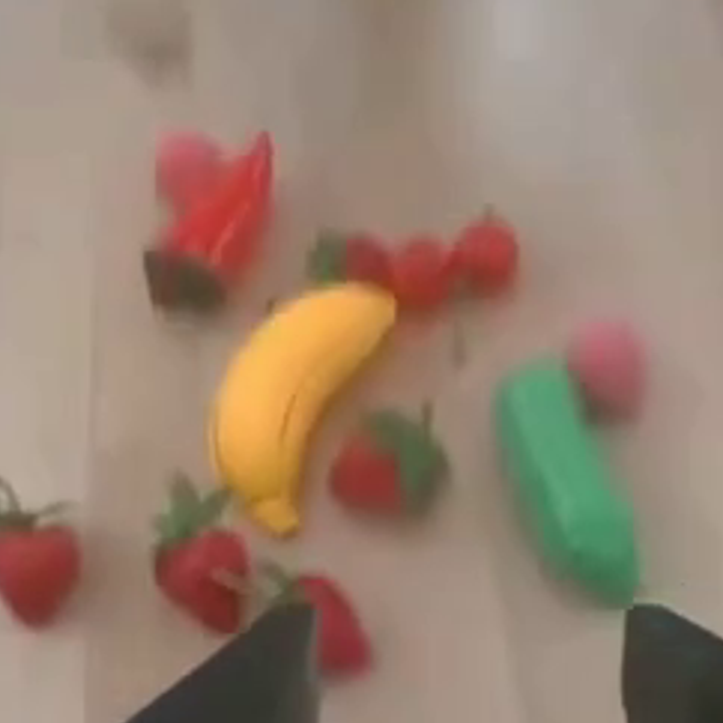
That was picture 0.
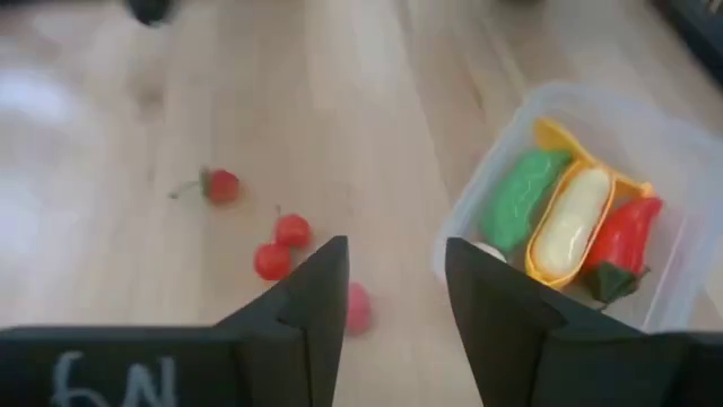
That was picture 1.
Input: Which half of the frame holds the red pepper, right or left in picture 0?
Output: left
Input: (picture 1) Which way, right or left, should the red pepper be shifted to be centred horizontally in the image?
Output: left
